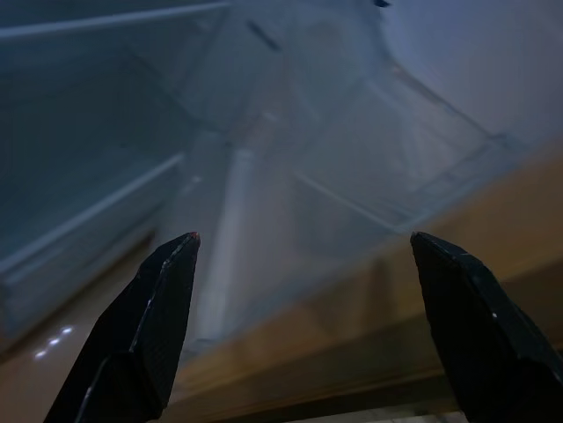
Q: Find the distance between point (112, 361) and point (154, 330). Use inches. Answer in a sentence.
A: Taking depth into account, point (112, 361) and point (154, 330) are 0.4in apart.
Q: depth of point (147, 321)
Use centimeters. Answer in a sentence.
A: Point (147, 321) has a depth from the camera of 6.9cm.
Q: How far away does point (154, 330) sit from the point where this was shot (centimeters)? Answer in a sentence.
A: The depth of point (154, 330) is 7.2cm.
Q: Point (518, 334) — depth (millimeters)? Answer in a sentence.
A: Point (518, 334) sits 66mm from the camera.
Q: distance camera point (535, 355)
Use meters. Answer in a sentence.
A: Looking through the camera, point (535, 355) is about 0.062m away.
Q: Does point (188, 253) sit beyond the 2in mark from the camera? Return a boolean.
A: True
